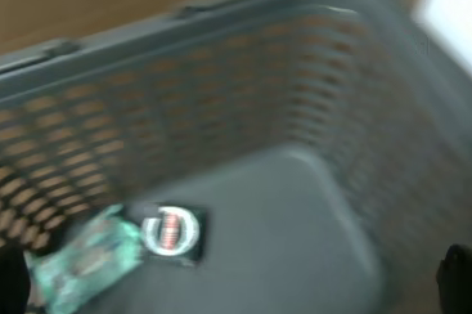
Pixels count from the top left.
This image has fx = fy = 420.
In the pointing direction, the distance still to close between the jaws and the pale green packet is 26 centimeters.
To line up with the pale green packet, the gripper must shift left.
